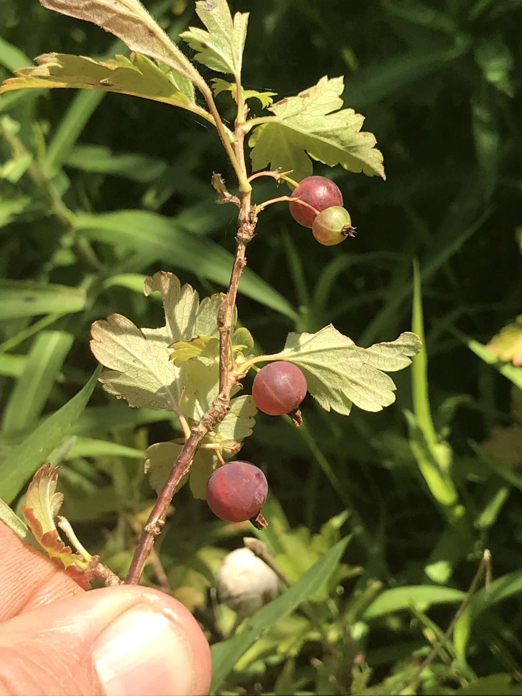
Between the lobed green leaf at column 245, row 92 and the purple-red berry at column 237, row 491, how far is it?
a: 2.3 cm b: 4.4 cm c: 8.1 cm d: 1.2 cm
c
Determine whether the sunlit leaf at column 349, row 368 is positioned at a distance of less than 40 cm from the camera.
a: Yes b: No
a
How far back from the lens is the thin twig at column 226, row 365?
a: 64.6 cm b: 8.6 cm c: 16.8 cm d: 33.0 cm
c
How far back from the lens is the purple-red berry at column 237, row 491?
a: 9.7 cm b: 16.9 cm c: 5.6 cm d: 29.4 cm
b
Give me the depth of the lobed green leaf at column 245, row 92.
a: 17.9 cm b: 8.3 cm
a
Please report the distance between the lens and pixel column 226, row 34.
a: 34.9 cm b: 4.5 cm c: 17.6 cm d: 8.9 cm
c
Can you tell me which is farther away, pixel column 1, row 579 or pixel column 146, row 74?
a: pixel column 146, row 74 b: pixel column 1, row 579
b
